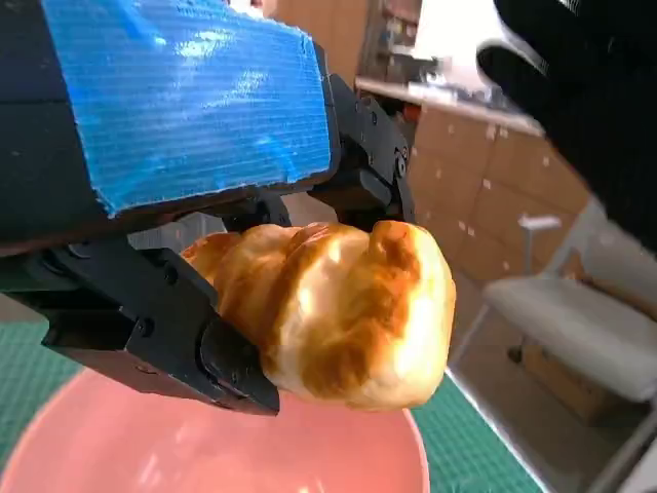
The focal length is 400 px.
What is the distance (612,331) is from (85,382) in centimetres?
133.0

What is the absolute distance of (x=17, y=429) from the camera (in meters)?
0.288

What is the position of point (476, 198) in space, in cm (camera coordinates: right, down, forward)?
(79.5, -26.7, 213.6)

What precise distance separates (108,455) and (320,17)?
12.463 feet

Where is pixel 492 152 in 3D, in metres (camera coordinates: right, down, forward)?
(0.838, -0.490, 2.036)

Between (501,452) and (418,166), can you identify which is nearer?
(501,452)

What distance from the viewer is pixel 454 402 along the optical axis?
378 millimetres

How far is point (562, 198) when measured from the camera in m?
1.686

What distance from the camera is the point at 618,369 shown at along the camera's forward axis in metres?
0.999

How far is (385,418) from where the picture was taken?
0.253 m

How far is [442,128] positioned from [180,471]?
241.2 centimetres

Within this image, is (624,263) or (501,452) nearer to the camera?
(501,452)

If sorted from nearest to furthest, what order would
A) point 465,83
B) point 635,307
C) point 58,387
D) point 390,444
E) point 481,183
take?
point 390,444 < point 58,387 < point 635,307 < point 481,183 < point 465,83

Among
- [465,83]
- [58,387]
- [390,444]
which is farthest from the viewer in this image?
[465,83]

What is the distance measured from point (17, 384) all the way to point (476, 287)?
6.886 ft

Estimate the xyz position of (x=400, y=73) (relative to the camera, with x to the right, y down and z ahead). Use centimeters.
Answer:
(57.4, -136.8, 312.5)

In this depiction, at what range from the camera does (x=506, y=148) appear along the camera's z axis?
1.955 metres

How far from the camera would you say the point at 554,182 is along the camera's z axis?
171.9 centimetres

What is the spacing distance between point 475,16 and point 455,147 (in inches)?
39.68

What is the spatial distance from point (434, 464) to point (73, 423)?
253 mm

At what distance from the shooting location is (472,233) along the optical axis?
2173 millimetres

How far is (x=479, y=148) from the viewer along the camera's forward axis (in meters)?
2.116

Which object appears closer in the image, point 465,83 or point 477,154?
point 477,154
